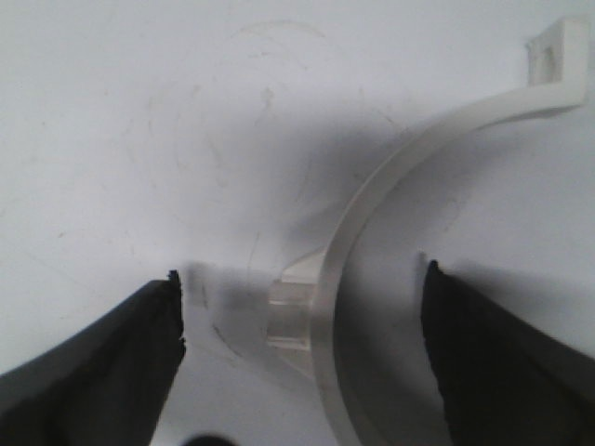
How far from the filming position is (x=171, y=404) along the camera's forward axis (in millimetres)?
140

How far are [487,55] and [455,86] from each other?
0.040ft

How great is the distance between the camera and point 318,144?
134mm

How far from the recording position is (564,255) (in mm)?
127

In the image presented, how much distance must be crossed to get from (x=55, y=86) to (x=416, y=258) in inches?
4.79

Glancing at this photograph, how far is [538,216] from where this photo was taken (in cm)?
12.7

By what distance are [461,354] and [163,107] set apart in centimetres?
10.6

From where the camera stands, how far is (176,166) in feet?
0.456

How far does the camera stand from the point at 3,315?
0.479 feet

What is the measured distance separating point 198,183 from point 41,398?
0.082 metres

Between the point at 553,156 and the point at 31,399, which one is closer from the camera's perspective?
the point at 31,399

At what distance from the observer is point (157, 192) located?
0.140 meters

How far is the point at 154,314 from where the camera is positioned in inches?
4.01

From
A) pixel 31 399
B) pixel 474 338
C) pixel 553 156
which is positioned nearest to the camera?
pixel 31 399

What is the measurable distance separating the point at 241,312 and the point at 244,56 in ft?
0.252

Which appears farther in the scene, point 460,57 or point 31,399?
point 460,57

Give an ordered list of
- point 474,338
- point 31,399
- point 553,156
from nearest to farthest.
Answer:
point 31,399 → point 474,338 → point 553,156

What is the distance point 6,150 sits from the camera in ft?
0.476

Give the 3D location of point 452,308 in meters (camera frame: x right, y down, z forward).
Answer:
(0.035, 0.024, 0.104)

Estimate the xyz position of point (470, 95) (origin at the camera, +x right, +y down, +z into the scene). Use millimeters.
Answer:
(49, -30, 129)

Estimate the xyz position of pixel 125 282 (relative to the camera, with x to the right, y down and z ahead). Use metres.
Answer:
(-0.053, 0.025, 0.141)

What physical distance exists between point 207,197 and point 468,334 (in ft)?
0.266

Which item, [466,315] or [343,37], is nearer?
[466,315]
